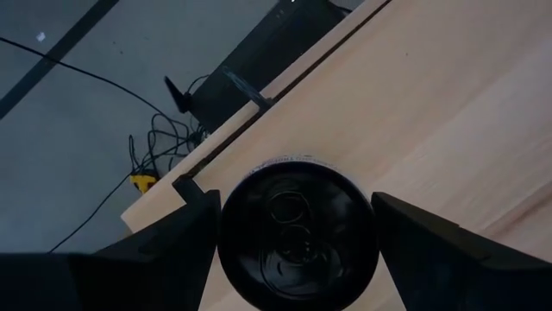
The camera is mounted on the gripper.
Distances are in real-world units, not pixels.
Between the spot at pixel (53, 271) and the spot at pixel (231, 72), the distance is 0.349 meters.
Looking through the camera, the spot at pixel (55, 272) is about 0.036 meters away.
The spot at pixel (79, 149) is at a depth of 1.332 meters.
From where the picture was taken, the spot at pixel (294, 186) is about 0.092 meters away.
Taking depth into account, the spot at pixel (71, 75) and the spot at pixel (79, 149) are 0.354 meters apart.
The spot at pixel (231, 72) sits 0.360 meters from the camera.
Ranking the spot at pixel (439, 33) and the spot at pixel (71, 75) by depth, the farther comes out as the spot at pixel (71, 75).
